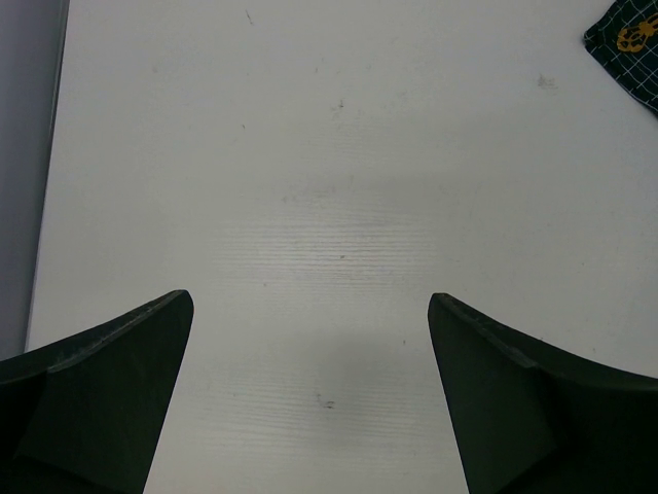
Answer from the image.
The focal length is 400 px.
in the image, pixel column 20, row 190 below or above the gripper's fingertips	Above.
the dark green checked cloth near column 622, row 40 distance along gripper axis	30.7 cm.
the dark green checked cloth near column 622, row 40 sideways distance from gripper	28.0 cm to the right.
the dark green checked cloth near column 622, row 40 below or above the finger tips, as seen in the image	Above.
